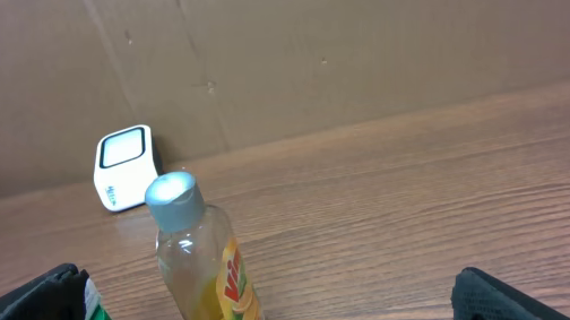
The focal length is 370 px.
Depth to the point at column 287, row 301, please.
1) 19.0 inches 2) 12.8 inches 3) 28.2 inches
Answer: 2
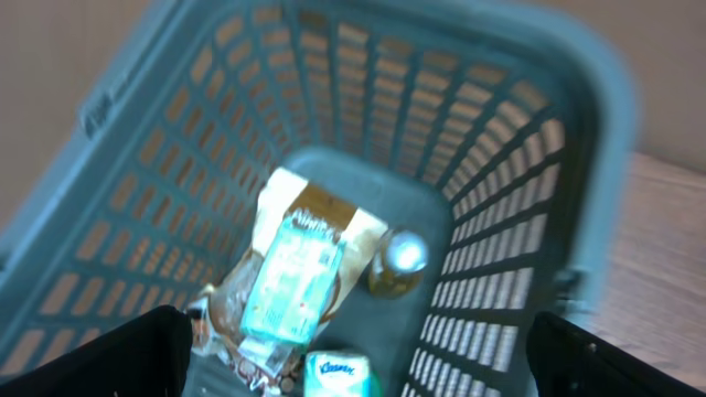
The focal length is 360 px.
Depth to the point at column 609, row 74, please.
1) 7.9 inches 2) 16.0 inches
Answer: 1
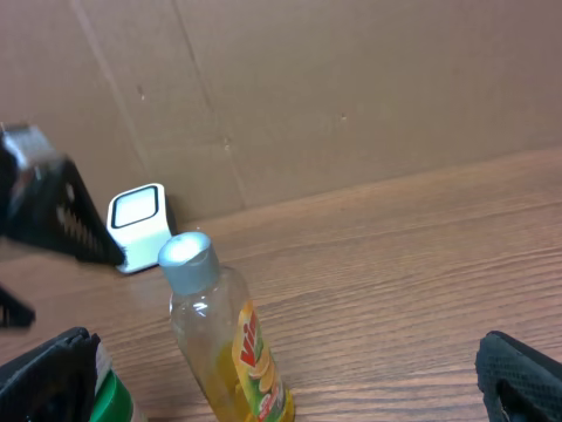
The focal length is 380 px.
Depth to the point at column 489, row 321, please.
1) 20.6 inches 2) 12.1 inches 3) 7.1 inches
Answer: 2
